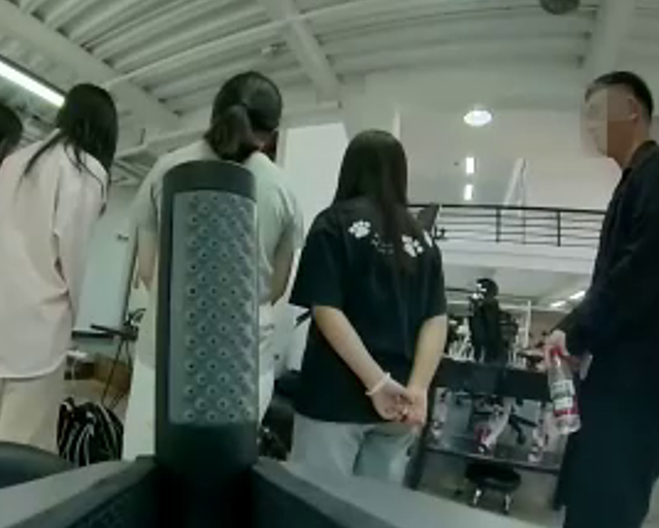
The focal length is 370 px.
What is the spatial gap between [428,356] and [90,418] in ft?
4.300

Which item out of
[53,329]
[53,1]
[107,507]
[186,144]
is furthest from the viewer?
[186,144]

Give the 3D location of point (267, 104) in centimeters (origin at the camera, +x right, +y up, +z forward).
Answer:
(-13.6, 39.5, 88.4)

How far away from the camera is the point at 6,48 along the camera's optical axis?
207.7cm

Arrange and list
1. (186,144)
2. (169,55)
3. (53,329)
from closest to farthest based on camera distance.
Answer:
(53,329)
(169,55)
(186,144)

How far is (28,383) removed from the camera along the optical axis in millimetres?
713

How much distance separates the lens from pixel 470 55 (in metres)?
2.553

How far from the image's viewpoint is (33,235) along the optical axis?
713 millimetres

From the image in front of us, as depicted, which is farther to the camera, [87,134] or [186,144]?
[186,144]

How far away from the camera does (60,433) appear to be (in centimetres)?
124.6

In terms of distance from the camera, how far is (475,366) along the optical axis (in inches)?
79.25

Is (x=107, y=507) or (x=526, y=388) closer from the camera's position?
(x=107, y=507)

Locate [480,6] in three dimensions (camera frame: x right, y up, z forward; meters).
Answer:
(0.999, 1.535, 2.103)

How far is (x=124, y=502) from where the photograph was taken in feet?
0.243

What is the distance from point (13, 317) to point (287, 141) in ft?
9.767

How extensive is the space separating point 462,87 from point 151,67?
7.645ft

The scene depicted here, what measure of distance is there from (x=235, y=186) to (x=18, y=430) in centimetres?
107.6

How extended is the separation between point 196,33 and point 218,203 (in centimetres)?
292.2

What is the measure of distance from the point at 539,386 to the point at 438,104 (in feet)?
6.431

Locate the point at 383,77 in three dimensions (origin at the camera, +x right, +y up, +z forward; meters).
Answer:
(0.471, 1.422, 2.835)

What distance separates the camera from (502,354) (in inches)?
109.82

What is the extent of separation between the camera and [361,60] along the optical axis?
2704mm

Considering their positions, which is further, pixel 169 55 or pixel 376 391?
pixel 169 55
